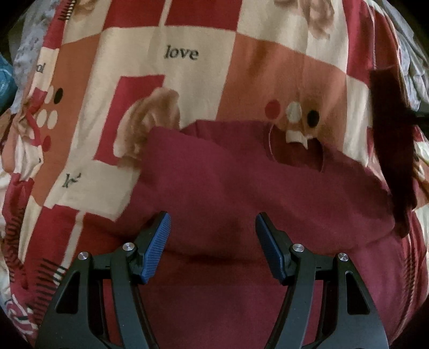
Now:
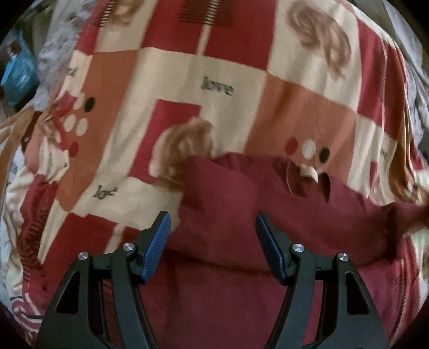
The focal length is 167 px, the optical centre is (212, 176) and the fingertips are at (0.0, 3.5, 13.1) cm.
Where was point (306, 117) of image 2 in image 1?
[288, 77]
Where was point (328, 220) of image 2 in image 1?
[323, 193]
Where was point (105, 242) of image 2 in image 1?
[69, 232]
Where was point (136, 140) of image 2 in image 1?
[101, 122]
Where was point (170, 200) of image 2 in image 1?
[134, 180]
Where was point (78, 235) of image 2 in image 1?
[48, 228]
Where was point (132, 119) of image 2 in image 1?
[96, 101]
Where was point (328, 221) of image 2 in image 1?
[322, 193]
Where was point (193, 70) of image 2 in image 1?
[156, 41]
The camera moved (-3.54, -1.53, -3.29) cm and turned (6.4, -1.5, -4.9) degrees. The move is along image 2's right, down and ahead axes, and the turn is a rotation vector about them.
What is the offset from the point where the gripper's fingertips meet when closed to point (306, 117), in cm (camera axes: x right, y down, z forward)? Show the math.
In image 1: (288, 77)
Lens distortion: too large to triangulate
Depth ≈ 26.6 cm
Right of the camera ≈ 18.0 cm
Down from the camera ≈ -11.1 cm
From the fingertips = (right, down, depth) - fingertips = (18.0, -11.1, 26.6) - (0.0, 3.5, 13.1) = (18.0, -14.6, 13.5) cm
Is that point where the fingertips would close? no
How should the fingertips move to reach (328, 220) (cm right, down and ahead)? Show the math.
In image 1: (323, 193)
Lens distortion: too large to triangulate
Depth ≈ 20.7 cm
Right of the camera ≈ 18.1 cm
Down from the camera ≈ 6.9 cm
From the fingertips = (right, down, depth) - fingertips = (18.1, 6.9, 20.7) - (0.0, 3.5, 13.1) = (18.1, 3.4, 7.6) cm
Is that point where the fingertips would close? no
